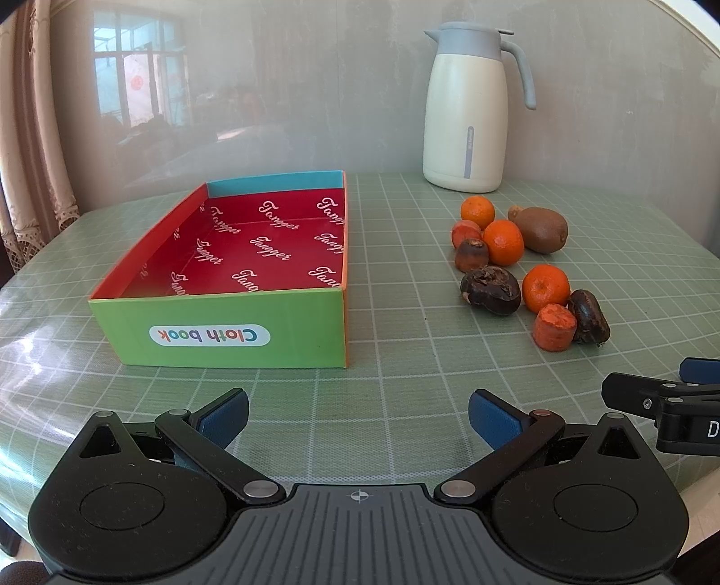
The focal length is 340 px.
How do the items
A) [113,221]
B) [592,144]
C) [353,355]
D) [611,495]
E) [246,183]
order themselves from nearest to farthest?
[611,495] → [353,355] → [246,183] → [113,221] → [592,144]

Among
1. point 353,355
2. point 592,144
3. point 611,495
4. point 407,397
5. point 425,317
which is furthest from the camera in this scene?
point 592,144

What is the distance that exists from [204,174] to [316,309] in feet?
1.684

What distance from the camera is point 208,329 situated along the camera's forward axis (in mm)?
170

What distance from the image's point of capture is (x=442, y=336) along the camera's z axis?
0.216 m

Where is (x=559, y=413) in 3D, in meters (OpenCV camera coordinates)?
(0.112, 0.058, 0.158)

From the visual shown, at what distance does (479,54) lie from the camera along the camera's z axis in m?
0.332

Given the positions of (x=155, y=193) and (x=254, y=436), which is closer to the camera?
(x=254, y=436)

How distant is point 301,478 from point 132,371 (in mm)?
140

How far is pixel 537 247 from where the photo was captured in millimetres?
295

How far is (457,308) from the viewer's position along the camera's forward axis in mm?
240

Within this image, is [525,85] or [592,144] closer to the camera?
[525,85]

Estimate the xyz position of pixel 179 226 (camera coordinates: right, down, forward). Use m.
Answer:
(-0.172, -0.080, 0.282)

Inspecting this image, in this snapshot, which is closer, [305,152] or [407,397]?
[407,397]

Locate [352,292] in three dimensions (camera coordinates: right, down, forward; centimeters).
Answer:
(-0.5, -1.3, 25.7)

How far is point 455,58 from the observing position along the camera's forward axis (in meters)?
0.346

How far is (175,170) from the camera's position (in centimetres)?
52.0

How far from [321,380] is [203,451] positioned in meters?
0.116

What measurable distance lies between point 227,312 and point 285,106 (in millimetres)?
461

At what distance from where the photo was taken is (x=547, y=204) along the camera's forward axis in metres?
0.426

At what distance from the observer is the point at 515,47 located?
32.7 cm

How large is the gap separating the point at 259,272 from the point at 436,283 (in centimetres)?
14.8

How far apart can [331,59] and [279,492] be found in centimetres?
57.3
